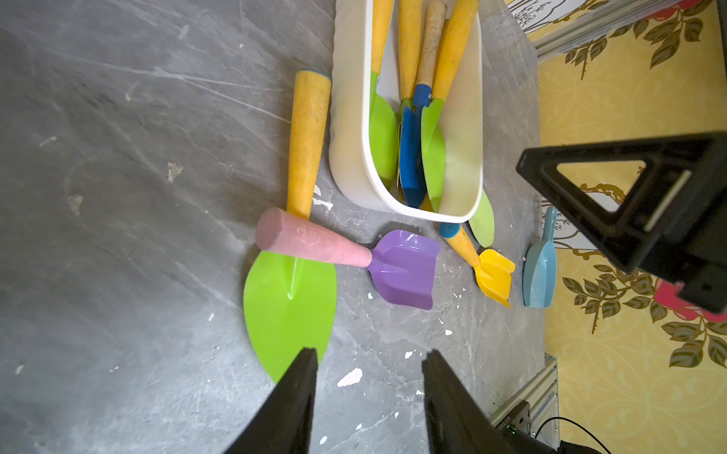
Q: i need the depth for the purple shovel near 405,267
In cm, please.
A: 27.5
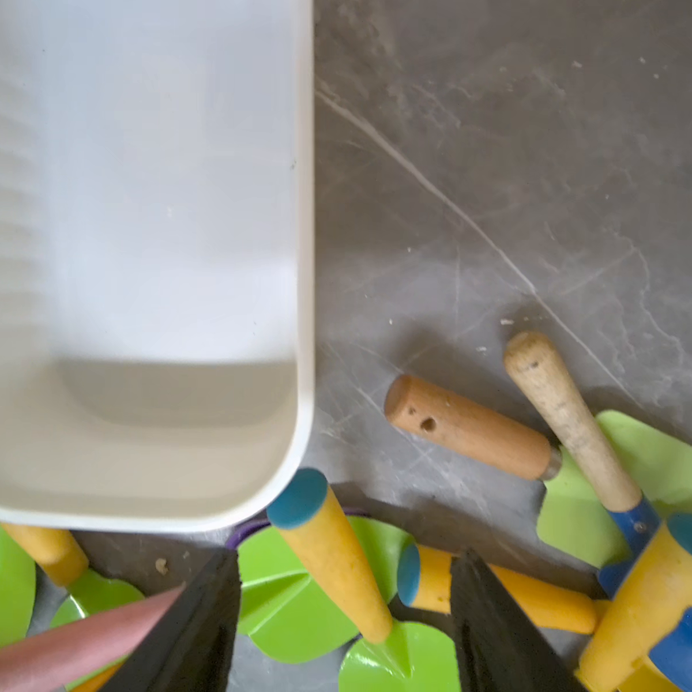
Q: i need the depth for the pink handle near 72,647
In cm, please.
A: 16.9
